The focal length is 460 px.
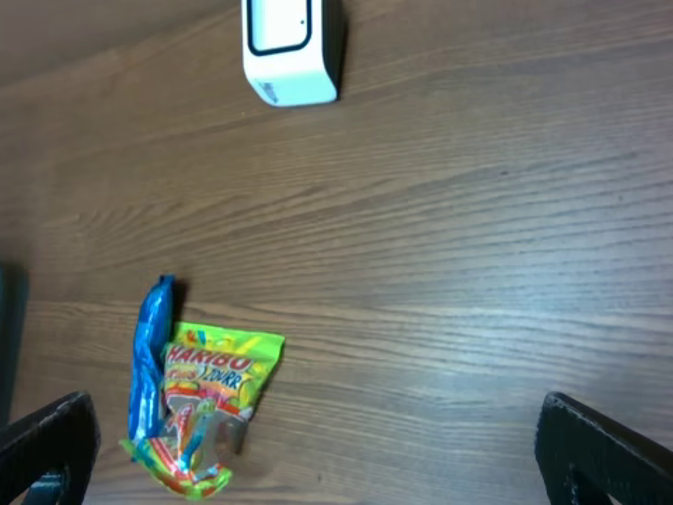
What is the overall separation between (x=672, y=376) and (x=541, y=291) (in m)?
0.097

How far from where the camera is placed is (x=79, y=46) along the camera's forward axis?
2.215 ft

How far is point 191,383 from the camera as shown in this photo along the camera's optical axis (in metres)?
0.414

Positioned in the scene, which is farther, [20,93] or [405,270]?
[20,93]

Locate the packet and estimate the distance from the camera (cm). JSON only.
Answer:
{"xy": [147, 372], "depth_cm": 46.0}

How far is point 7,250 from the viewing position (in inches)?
26.16

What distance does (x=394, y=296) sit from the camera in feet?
1.336

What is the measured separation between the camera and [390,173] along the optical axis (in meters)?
0.433

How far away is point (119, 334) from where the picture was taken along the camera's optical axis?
1.753ft

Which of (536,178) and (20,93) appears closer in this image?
(536,178)

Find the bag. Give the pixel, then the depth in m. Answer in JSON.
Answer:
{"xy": [212, 399], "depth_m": 0.399}

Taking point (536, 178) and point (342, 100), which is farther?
point (342, 100)

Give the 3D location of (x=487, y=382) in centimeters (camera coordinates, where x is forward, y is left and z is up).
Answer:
(36.4, -11.8, -10.2)

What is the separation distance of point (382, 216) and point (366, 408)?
17.3 centimetres

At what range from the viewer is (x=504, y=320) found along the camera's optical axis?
36.7 centimetres

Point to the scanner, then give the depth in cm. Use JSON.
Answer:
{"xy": [289, 49], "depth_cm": 43.0}

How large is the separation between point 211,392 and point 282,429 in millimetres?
78

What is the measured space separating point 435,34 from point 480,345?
296mm

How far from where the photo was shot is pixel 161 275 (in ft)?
1.721

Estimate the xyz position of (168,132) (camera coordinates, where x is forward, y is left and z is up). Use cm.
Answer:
(57.0, 21.5, 15.3)
